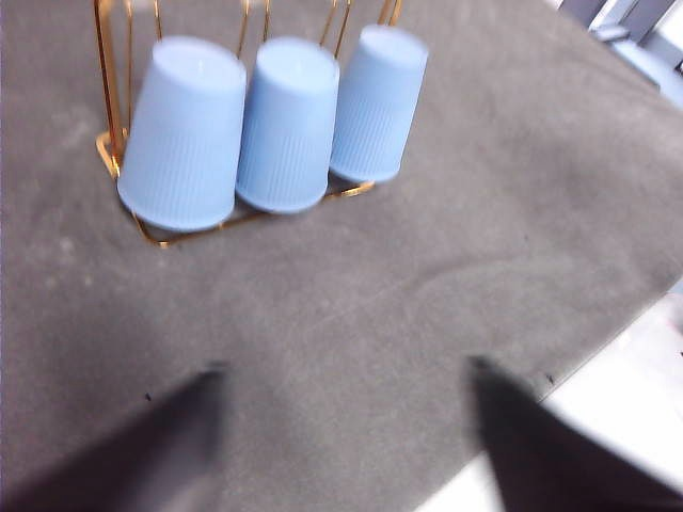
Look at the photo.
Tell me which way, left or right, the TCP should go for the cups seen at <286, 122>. left
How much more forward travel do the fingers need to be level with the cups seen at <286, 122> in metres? 0.237 m
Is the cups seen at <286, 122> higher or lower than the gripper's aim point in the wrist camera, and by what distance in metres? 0.041 m up
